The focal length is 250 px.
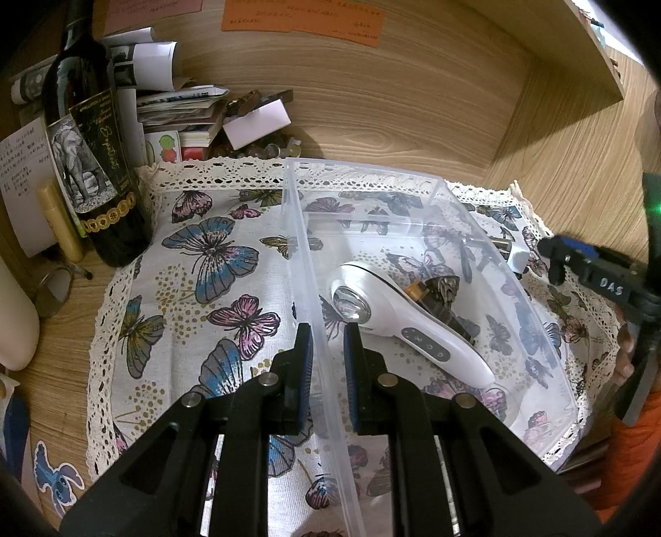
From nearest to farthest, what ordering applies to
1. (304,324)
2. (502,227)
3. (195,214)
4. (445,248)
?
(304,324) → (195,214) → (445,248) → (502,227)

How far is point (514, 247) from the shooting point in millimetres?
265

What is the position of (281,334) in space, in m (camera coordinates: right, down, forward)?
(-0.034, 0.047, 0.169)

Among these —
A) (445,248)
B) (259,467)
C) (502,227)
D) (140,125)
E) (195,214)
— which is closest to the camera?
(259,467)

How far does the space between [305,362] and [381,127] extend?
0.373 meters

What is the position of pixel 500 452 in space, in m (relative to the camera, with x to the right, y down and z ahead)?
(0.046, 0.050, 0.043)

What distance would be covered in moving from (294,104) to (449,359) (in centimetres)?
34.8

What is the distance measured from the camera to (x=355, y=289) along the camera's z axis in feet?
0.544

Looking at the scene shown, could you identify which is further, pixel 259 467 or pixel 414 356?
pixel 414 356

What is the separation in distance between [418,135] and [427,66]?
0.126 metres

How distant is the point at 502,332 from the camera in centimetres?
21.0

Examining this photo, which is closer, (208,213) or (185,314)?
(185,314)

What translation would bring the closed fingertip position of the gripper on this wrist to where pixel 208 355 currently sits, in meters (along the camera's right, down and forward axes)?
(-0.082, 0.025, 0.019)

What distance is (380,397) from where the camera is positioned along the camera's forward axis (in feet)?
0.237

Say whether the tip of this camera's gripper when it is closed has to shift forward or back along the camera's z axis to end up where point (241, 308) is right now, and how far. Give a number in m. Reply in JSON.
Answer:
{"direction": "forward", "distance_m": 0.049}

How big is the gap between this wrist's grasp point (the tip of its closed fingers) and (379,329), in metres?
0.055

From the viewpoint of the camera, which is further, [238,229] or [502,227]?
[502,227]

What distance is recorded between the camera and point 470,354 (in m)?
0.151

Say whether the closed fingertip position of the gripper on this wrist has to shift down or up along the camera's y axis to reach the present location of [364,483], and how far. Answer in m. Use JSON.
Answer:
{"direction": "down", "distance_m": 0.098}

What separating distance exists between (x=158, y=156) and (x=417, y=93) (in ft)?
1.202

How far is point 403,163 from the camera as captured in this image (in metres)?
0.406

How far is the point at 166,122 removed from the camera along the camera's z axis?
0.172 m

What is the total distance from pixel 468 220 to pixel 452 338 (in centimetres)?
10.9

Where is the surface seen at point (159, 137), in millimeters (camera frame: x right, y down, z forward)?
(-165, -126, 180)

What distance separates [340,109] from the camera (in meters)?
0.315

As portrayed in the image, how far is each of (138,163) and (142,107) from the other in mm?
58

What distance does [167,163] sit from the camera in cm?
20.3
